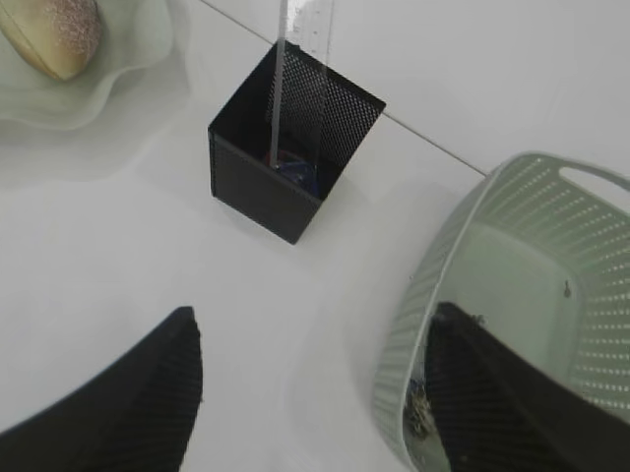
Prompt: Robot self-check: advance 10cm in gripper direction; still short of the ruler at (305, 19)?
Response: Yes.

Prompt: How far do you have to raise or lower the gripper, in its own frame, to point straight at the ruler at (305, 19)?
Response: Up 6.2cm.

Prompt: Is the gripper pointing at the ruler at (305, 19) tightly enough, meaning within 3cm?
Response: No.

